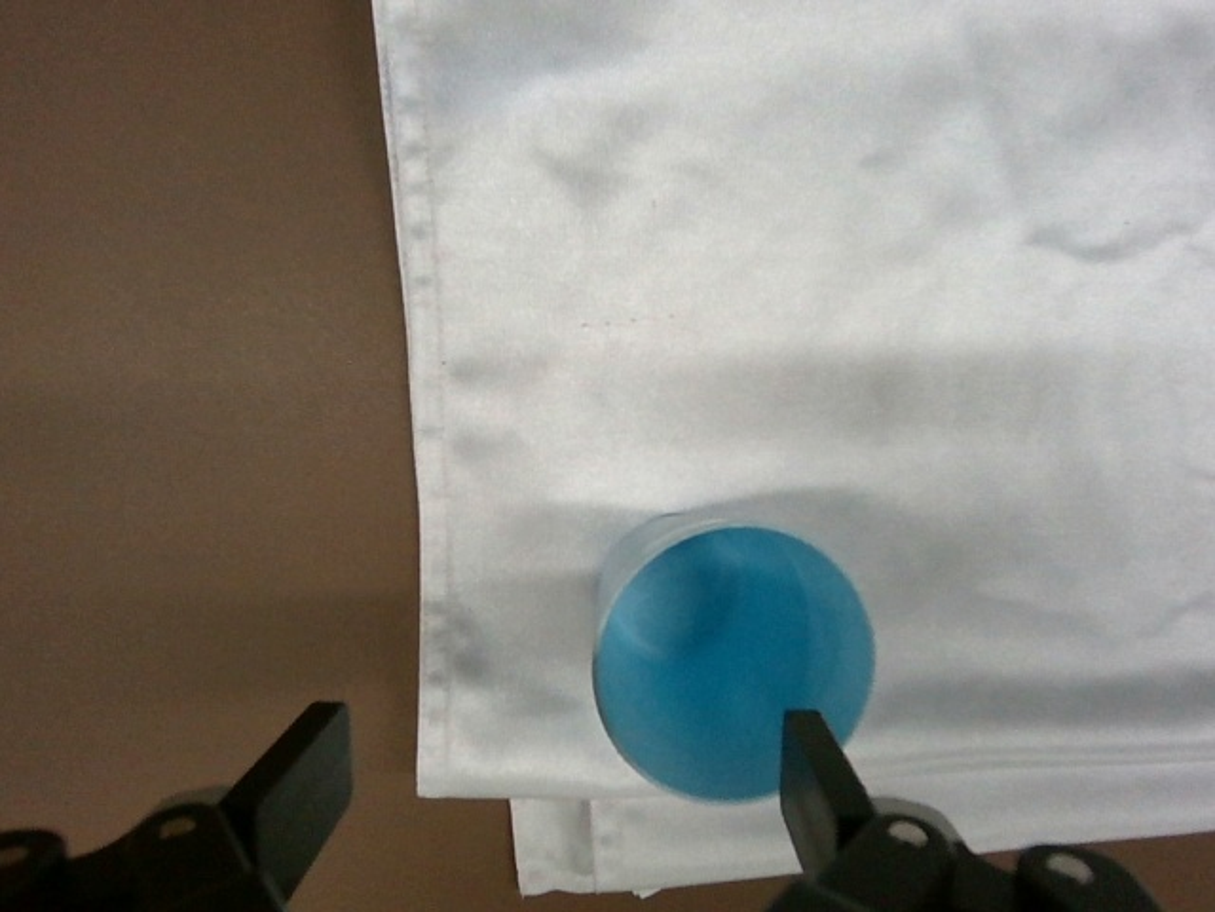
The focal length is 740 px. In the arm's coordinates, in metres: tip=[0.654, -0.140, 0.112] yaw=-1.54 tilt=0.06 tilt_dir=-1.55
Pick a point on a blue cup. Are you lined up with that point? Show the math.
Blue cup: pixel (731, 627)
Going straight down, the gripper lands at: (568, 609)
Error right in the image ≈ 0.059 m
Error up in the image ≈ -0.008 m
Image right, in the arm's axes = (cos(yaw), sin(yaw)) = (cos(-1.54), sin(-1.54)) = (0.031, -1.000)
Image up, in the arm's axes = (-sin(yaw), cos(yaw)) = (1.000, 0.031)
Move = error right × image right + error up × image up = 0.059 × (0.031, -1.000) + (-0.008) × (1.000, 0.031) = (-0.006, -0.059) m
Target = tip + move = (0.654, -0.140) + (-0.006, -0.059) = (0.648, -0.199) m
Length of the move = √((-0.006)² + (-0.059)²) = 0.059 m
Lined up (within 0.02 m)? 0.059 ≥ 0.02, so no
